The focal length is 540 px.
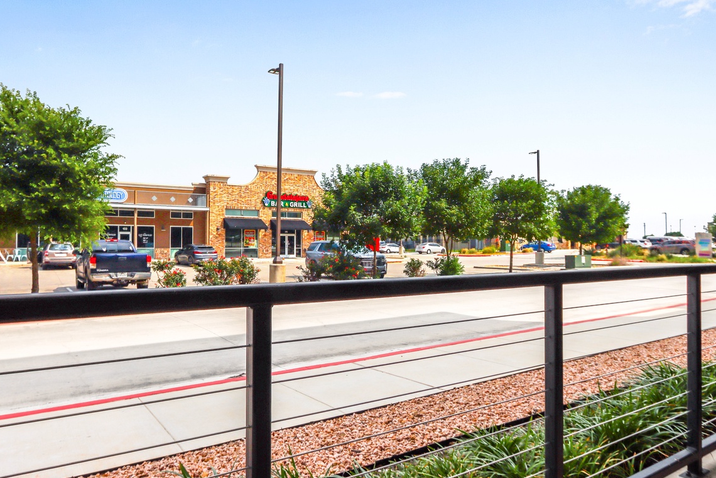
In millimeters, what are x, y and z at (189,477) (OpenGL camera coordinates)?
(-1078, -1511, -3457)

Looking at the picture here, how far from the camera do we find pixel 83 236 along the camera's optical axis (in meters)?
18.5

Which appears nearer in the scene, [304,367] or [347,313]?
[304,367]

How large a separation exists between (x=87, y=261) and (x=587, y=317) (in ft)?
53.5

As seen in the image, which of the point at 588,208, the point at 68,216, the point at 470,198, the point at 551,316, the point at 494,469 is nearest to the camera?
the point at 551,316

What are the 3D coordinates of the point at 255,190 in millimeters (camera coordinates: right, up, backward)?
(-8534, 4016, -44217)

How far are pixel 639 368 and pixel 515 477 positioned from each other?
13.7ft

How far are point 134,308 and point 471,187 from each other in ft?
82.2

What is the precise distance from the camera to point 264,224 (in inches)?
1740

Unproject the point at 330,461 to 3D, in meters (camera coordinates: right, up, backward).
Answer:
(-0.21, -1.60, -3.94)

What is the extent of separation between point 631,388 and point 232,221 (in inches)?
1622

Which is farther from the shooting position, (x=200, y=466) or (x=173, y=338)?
(x=173, y=338)

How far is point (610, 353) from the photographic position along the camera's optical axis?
25.3 feet

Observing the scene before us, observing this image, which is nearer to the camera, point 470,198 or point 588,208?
point 470,198

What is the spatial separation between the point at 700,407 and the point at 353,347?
5.42m

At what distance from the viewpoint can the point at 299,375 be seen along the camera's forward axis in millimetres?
6638

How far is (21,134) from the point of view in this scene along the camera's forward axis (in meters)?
17.4

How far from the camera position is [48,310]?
1.30 metres

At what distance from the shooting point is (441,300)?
15.3 m

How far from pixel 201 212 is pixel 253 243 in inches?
199

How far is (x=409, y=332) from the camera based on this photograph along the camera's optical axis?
990 centimetres

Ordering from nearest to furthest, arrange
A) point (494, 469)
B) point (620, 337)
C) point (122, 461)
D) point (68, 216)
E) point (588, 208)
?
1. point (494, 469)
2. point (122, 461)
3. point (620, 337)
4. point (68, 216)
5. point (588, 208)

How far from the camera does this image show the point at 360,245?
2219 centimetres
